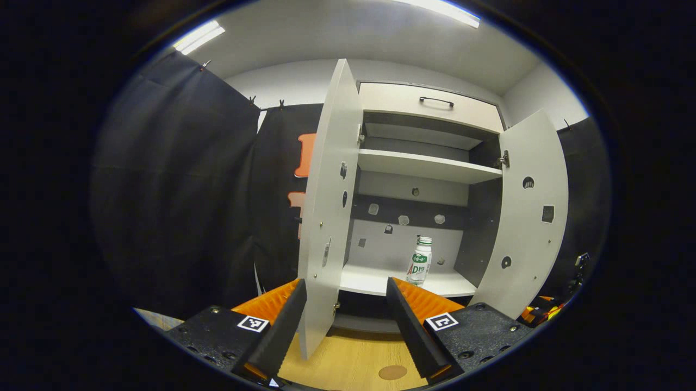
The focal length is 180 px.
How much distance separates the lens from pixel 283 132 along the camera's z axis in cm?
99.1

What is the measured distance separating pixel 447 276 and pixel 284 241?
886 mm

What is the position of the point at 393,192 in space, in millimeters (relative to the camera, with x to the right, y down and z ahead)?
(106, -16, 387)

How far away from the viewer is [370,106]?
0.26 m

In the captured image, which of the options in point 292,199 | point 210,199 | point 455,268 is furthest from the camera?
point 292,199

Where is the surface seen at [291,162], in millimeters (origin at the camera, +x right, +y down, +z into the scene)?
(-329, -244, 966)

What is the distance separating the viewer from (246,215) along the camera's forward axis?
2.929ft

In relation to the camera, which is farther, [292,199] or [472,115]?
[292,199]

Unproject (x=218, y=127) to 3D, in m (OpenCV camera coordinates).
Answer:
(-0.679, -0.429, 0.660)

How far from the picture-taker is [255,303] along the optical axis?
0.275 ft

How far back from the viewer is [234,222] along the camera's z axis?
81.1cm

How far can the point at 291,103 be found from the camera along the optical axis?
39.21 inches

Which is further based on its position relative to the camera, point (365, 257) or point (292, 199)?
point (292, 199)

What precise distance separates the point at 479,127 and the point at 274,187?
1.01 metres

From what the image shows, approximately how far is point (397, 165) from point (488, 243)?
0.821 ft

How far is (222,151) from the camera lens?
0.72 m

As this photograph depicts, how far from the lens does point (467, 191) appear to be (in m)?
0.36

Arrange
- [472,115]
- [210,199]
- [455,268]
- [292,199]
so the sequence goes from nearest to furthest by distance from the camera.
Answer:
[472,115] → [455,268] → [210,199] → [292,199]

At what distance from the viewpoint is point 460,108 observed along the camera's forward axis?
0.23 m

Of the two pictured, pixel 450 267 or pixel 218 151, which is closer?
pixel 450 267

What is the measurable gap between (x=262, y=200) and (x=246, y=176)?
193 mm

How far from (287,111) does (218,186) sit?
0.72m

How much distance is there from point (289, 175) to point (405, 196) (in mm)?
760
